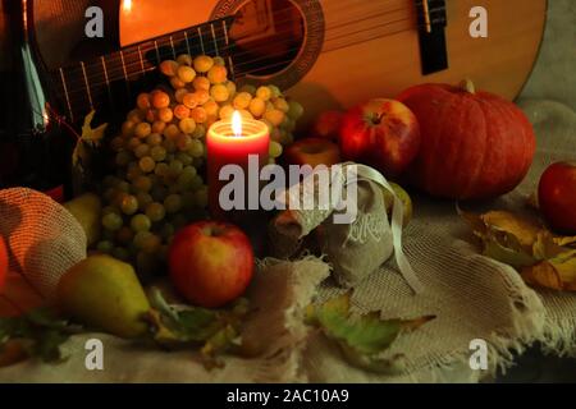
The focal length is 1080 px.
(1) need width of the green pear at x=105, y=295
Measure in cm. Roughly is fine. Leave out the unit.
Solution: 6
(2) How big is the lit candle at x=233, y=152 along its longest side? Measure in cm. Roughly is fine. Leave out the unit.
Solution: 9
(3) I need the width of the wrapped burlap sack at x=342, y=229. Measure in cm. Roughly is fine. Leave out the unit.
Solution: 10
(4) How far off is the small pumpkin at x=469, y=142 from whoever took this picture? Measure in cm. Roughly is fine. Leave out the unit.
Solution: 108
